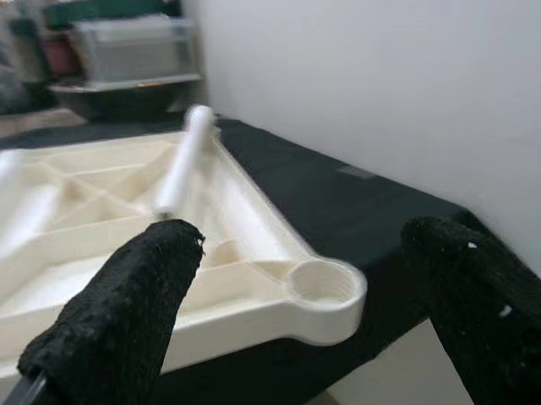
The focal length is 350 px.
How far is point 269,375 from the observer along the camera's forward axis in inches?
10.10

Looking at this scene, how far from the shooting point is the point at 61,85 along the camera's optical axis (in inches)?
34.02

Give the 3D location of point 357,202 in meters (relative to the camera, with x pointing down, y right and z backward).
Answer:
(0.000, 0.107, -0.427)

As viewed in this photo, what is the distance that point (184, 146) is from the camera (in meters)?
0.445

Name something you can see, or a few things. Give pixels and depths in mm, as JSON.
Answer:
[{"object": "corner socket", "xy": [325, 288], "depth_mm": 252}]

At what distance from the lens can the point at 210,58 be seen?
83.3 centimetres

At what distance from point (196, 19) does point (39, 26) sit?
1.546ft

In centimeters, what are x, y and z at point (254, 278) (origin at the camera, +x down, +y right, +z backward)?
(5.7, -1.3, -25.8)

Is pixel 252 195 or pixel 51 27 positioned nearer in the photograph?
pixel 252 195

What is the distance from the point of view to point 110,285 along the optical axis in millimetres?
65

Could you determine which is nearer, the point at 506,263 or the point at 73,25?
the point at 506,263

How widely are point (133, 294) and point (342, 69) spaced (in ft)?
1.660

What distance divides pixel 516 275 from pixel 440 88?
38.3cm

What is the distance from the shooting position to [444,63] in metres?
0.378

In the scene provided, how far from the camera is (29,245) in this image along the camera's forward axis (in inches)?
11.58

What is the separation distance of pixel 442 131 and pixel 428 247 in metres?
0.366

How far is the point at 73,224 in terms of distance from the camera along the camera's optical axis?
345 mm

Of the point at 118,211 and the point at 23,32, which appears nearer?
the point at 118,211
